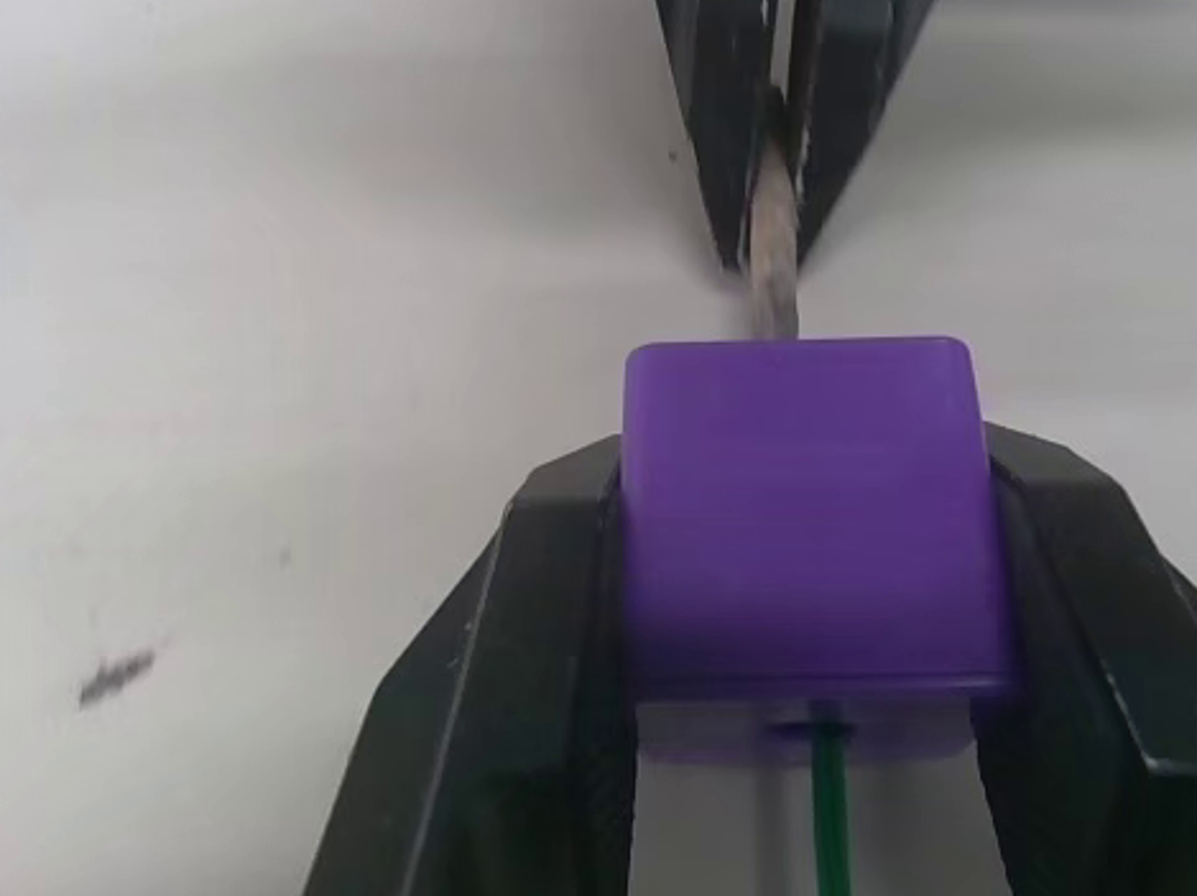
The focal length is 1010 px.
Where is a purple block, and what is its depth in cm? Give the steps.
Location: (812, 524)
Edges: (627, 526), (994, 516)
Size in the image = √((994 − 627)² + (526 − 516)²) = 367 px
Real size ≈ 2.8 cm
Distance from the camera = focal length × real size / size in the image = 1010 × 2.8 / 367 = 7.7 cm
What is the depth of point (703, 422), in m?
0.080
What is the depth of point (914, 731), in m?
0.083
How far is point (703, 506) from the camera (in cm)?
7.6
